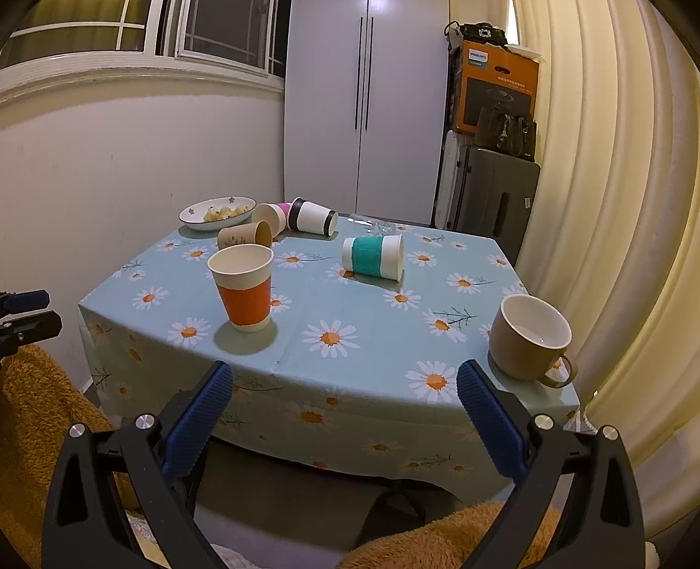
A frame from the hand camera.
Q1. In this image, is the black-banded white cup over 10 in away from the camera? (Y/N)
Answer not visible if you can't see it.
A1. Y

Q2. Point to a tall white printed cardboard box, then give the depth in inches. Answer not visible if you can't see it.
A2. not visible

Q3. Where in the image can you see a teal-banded cup? Answer not visible if you can't see it.
A3. (372, 257)

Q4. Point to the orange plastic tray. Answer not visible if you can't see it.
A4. not visible

Q5. Depth of point (347, 353) from the viewer? In inches, please.
A5. Roughly 12.4 in

